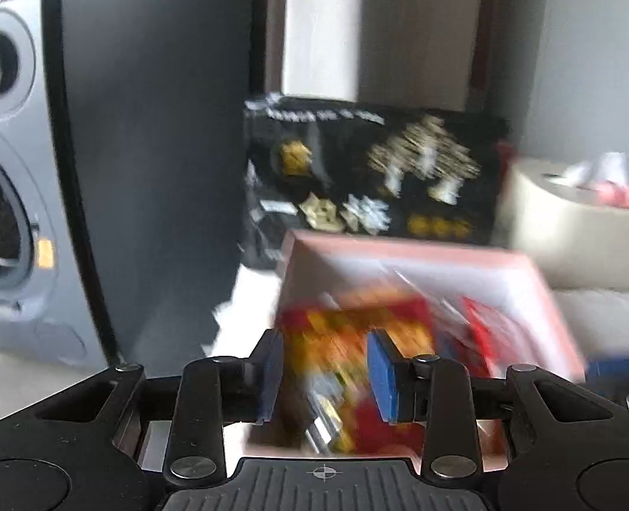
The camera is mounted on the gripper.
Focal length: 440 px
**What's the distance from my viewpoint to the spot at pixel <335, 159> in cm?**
37.5cm

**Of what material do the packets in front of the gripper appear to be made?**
Thin, glossy plastic film.

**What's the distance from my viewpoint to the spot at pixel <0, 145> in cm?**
62.2cm

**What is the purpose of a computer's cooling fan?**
It moves air through the computer to carry heat away from its components.

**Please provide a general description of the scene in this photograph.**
A robotic gripper with two black fingers and blue pads is positioned in front of a box holding colourful packets. Behind the box is a black package with gold and white designs, and a rounded cream-coloured container is on the right. Silver appliances with round doors appear at the left edge, beside a large dark panel.

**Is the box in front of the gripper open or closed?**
The box is open at the top.

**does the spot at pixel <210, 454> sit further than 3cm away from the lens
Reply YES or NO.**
YES

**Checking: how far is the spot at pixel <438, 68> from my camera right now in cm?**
85.0cm

